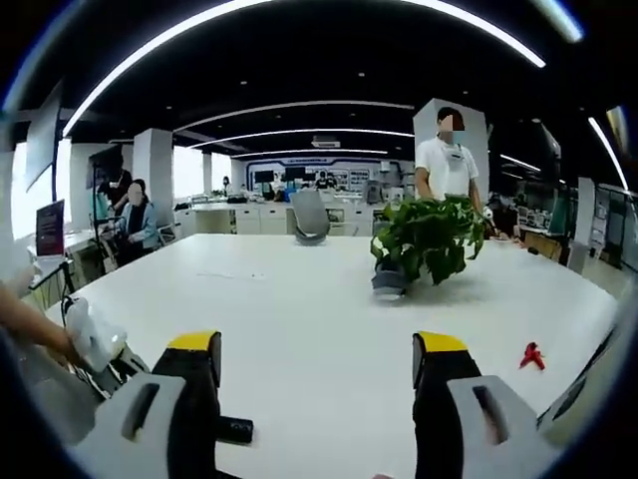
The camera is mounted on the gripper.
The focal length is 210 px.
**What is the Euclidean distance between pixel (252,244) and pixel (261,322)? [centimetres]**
66.2

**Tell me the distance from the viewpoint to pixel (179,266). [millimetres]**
733

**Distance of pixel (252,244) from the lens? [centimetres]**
105.3

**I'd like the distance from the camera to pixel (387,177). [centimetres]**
484.6

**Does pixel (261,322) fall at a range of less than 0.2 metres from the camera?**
no

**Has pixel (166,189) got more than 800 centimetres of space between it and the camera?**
no

